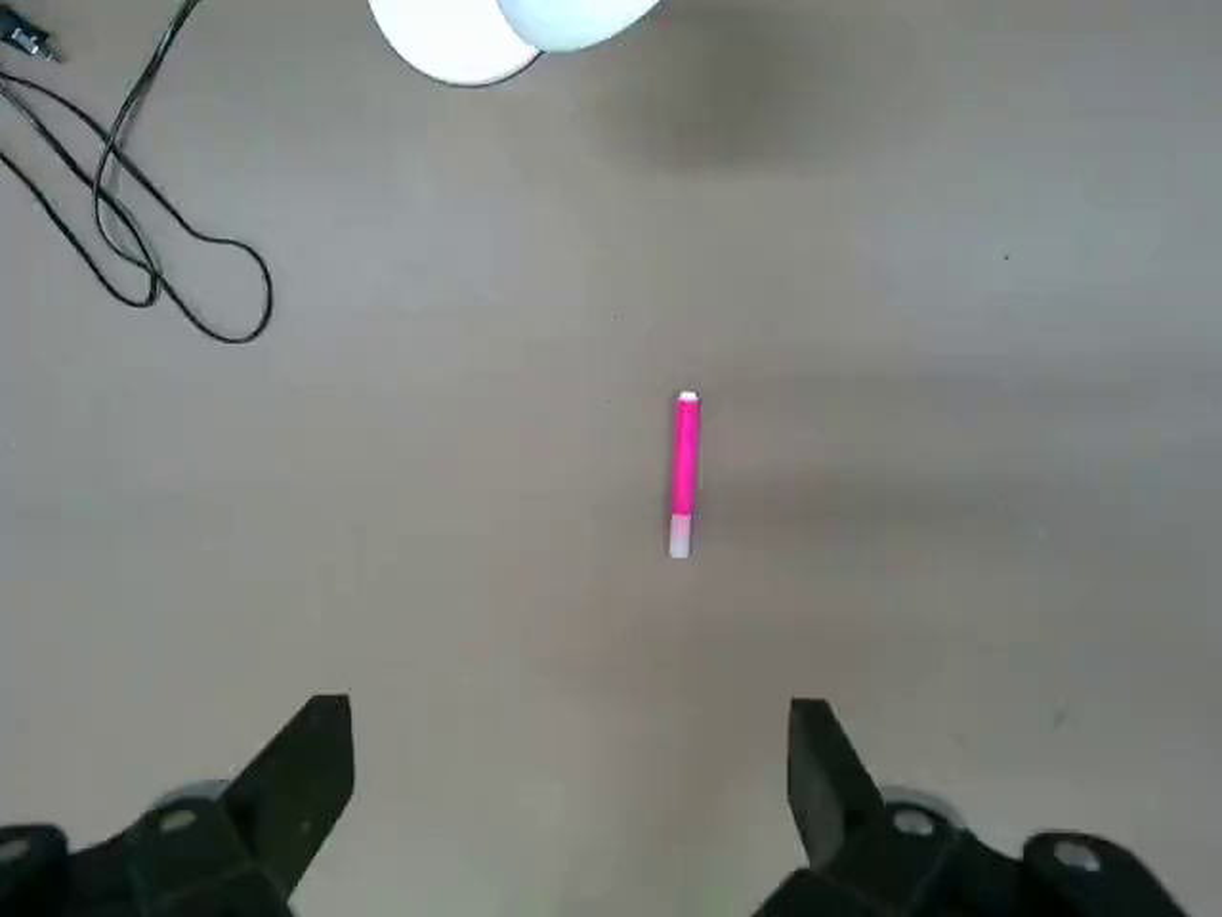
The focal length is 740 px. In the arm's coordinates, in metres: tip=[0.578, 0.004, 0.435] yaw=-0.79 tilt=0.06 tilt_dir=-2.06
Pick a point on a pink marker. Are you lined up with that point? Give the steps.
Pink marker: pixel (686, 476)
Where the gripper would land: (604, 434)
Offset right in the picture ≈ 0.065 m
Offset up in the picture ≈ -0.032 m
Picture right, in the arm's axes = (cos(yaw), sin(yaw)) = (cos(-0.79), sin(-0.79)) = (0.704, -0.710)
Picture up, in the arm's axes = (-sin(yaw), cos(yaw)) = (0.710, 0.704)
Move = offset right · picture right + offset up · picture up = 0.065 · (0.704, -0.710) + (-0.032) · (0.710, 0.704) = (0.023, -0.069) m
New position = tip + move = (0.578, 0.004) + (0.023, -0.069) = (0.601, -0.065) m
Distance to move = √(0.023² + (-0.069)²) = 0.073 m
Lined up (within 0.02 m)? 0.073 ≥ 0.02, so no
